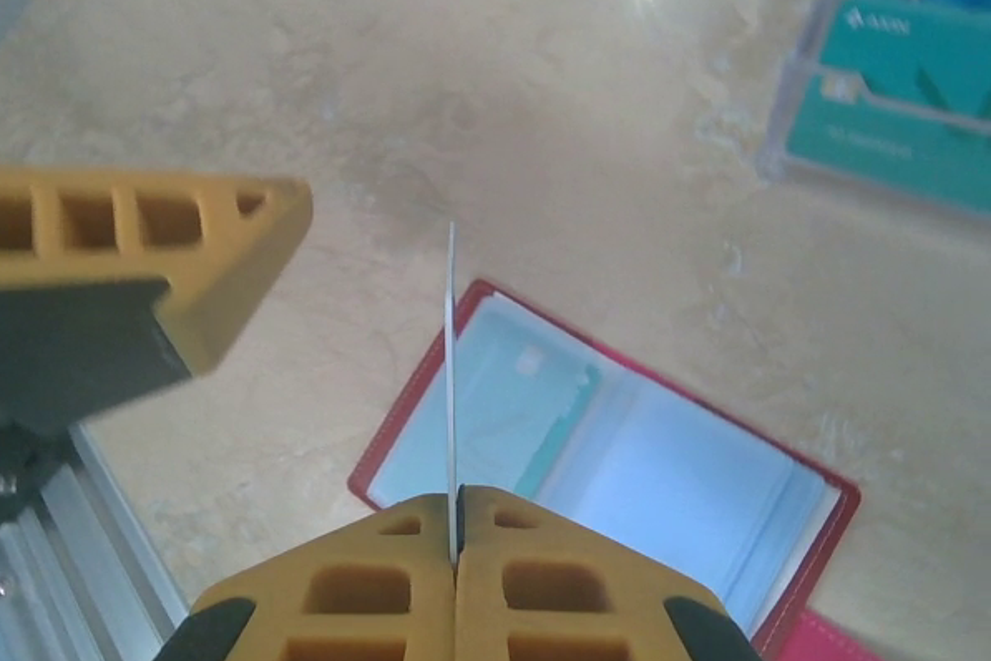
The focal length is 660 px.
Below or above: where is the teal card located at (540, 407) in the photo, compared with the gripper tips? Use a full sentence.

The teal card located at (540, 407) appears above the gripper tips in the photo.

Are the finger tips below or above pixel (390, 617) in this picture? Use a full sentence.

In the picture, the finger tips are above pixel (390, 617).

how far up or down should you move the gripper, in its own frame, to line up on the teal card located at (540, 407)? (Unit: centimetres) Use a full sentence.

The up/down offset of the teal card located at (540, 407) from the tool axis, in the gripper's own frame, is 8.2 centimetres down.

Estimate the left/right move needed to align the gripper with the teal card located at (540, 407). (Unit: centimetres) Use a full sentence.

The lateral offset of the teal card located at (540, 407) from the gripper fingertips is 3.0 centimetres to the right.

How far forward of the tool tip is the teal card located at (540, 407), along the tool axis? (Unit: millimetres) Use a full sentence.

The forward offset of the teal card located at (540, 407) from the gripper's fingertips along the tool axis is 136 millimetres.

